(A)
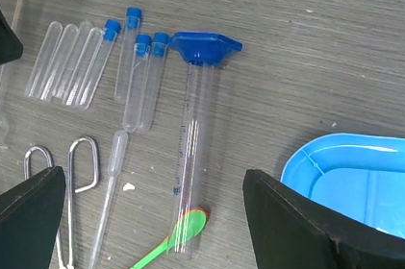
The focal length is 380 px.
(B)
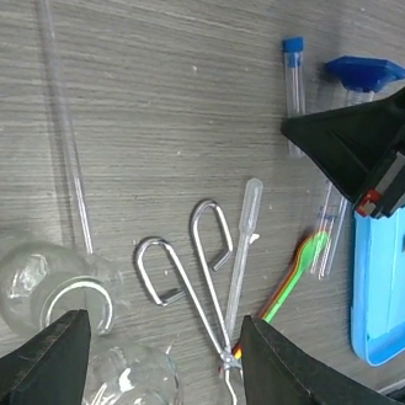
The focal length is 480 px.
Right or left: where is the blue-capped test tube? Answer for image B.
right
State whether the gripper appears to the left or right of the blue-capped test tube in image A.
right
